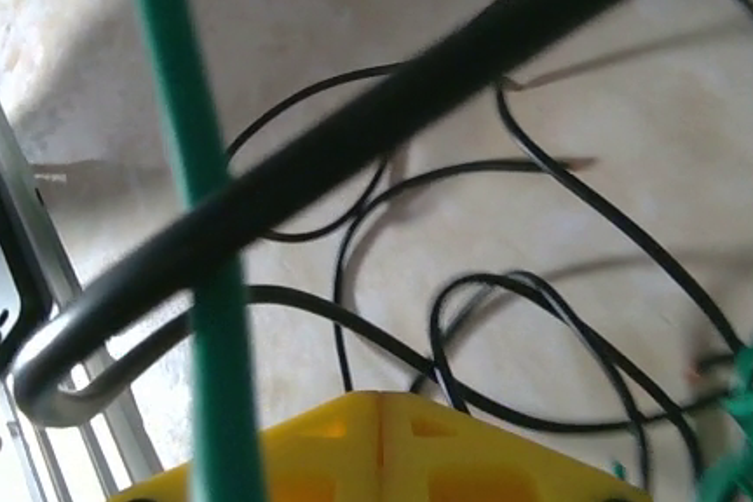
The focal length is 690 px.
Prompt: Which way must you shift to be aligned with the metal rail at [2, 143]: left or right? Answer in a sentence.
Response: The metal rail at [2, 143] lies to the gripper's left.

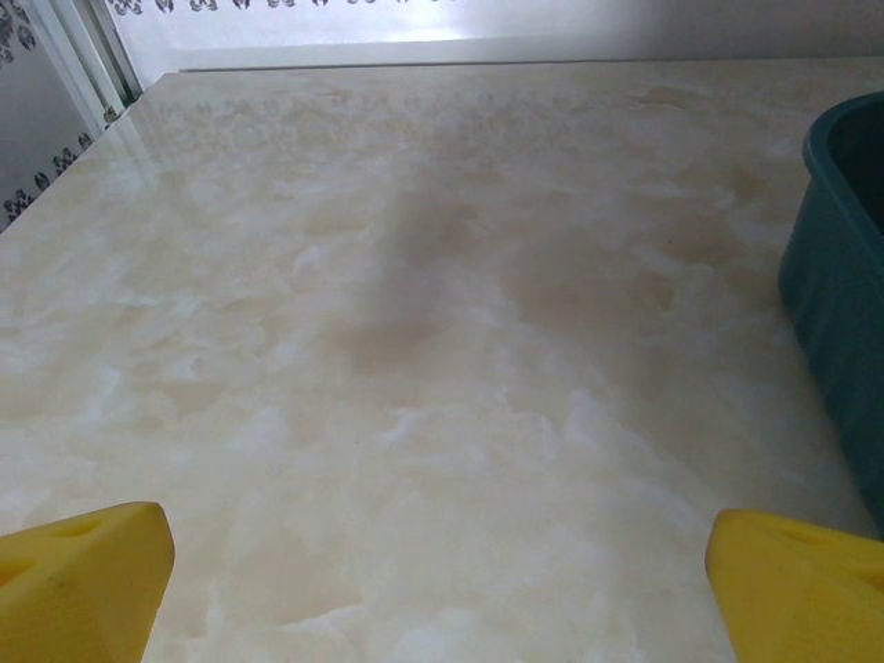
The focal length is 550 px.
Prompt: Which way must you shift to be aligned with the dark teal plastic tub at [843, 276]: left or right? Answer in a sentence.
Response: The dark teal plastic tub at [843, 276] lies to the gripper's right.

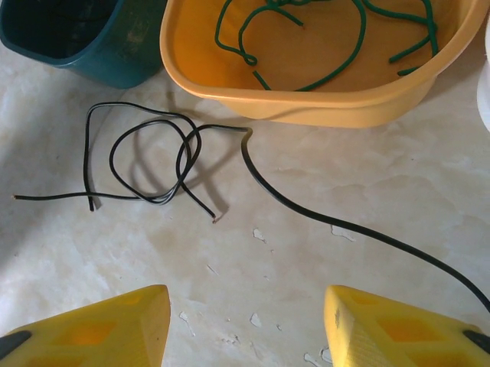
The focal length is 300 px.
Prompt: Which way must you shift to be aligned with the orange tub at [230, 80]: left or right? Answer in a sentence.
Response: The orange tub at [230, 80] lies to the gripper's left.

